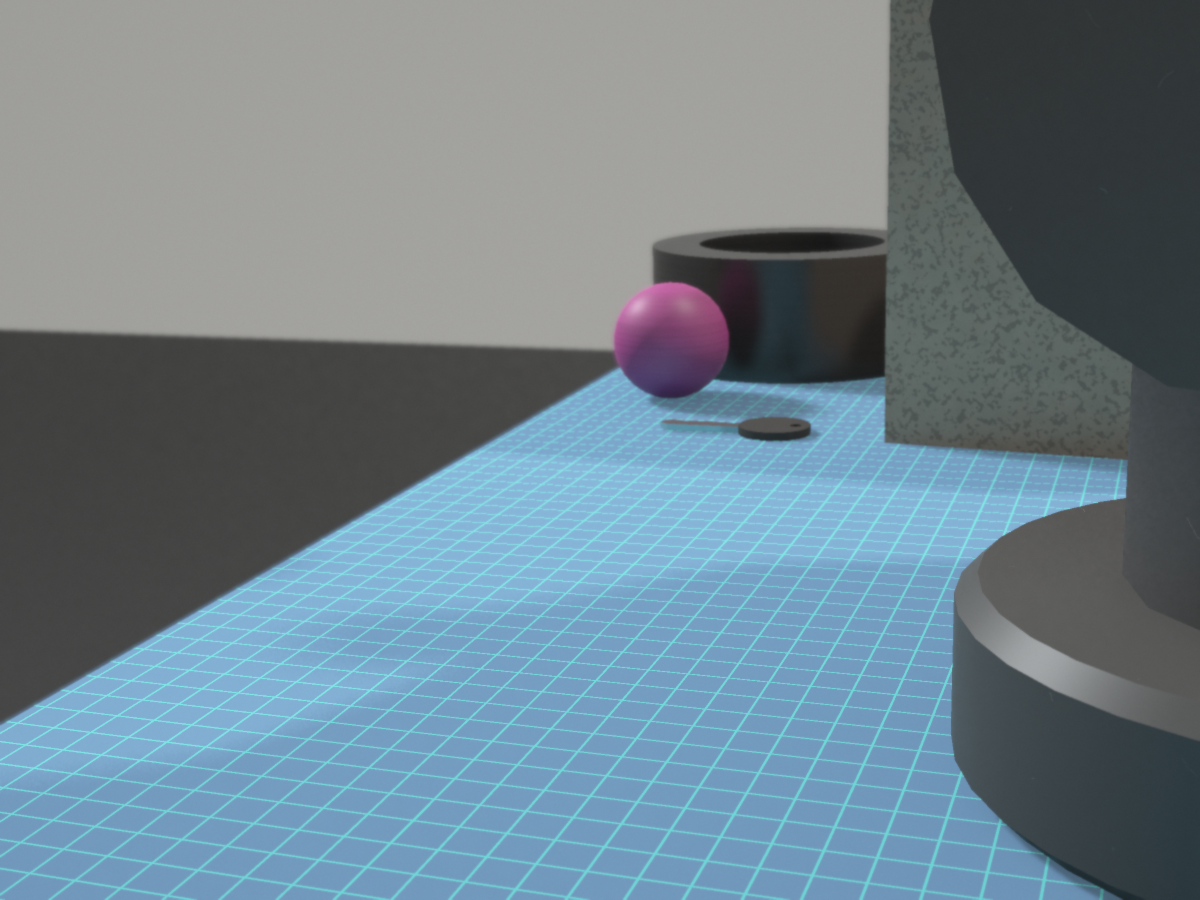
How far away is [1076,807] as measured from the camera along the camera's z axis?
251 millimetres

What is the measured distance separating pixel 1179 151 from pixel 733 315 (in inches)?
16.16

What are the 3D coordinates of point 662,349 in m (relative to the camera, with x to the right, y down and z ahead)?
(0.022, -0.036, 0.596)

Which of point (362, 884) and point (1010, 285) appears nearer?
point (362, 884)

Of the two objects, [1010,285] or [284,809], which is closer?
[284,809]

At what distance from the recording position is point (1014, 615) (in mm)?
273

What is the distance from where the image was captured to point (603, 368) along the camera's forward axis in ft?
17.114

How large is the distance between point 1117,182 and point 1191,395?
4.1cm

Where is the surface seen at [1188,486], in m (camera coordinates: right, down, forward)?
(0.093, 0.006, 0.262)

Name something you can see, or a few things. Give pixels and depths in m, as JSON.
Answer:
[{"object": "ball", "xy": [671, 340], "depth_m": 0.595}]

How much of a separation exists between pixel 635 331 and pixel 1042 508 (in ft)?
0.612

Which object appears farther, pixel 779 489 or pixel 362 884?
pixel 779 489

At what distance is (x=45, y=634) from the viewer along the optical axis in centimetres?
292.7

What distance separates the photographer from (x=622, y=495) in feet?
1.598

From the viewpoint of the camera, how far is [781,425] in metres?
0.557

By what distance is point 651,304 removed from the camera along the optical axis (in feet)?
1.970

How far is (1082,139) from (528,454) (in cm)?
31.7

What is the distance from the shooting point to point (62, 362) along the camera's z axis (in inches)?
220.31
